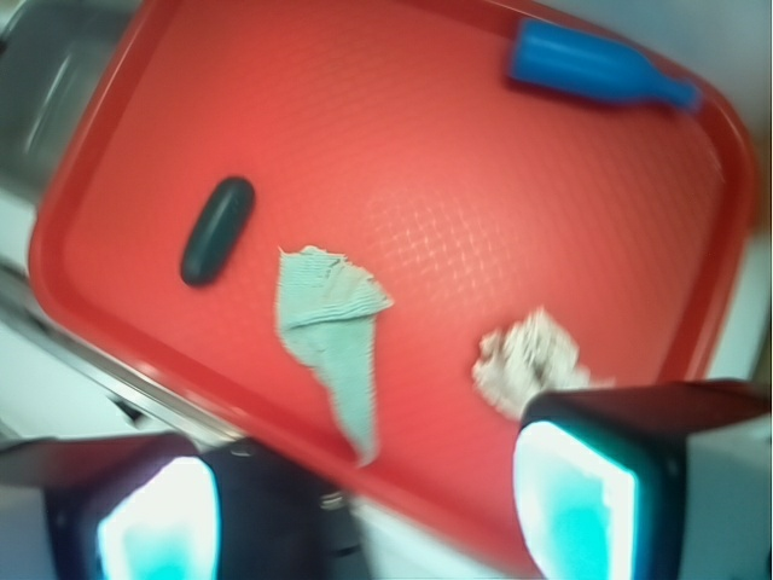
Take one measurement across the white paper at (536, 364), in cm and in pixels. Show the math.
Physical size ~ 6.5 cm
Edges: (480, 393), (576, 345)
Size in the image = sqrt((576 - 480)**2 + (393 - 345)**2) = 107 px
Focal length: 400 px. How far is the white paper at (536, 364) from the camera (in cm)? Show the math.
Distance = focal length * physical size / size in the image = 400 * 6.5 / 107 = 24.3 cm
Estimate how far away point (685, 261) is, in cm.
24.1
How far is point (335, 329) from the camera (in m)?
0.25
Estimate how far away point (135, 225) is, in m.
0.27
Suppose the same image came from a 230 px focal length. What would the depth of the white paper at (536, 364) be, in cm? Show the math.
Distance = focal length * physical size / size in the image = 230 * 6.5 / 107 = 14.0 cm
